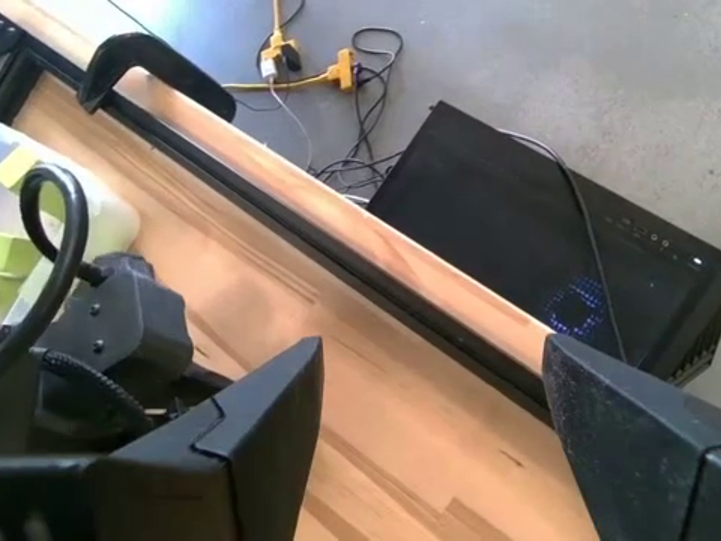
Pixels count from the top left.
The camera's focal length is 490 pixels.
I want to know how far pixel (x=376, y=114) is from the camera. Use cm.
134.1 cm
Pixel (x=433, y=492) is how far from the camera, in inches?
11.7 in
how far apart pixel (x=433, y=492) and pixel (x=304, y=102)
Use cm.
131.0 cm
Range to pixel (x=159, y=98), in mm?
419 mm
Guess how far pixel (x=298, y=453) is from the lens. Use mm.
87 mm
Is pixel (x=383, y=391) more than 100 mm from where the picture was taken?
yes
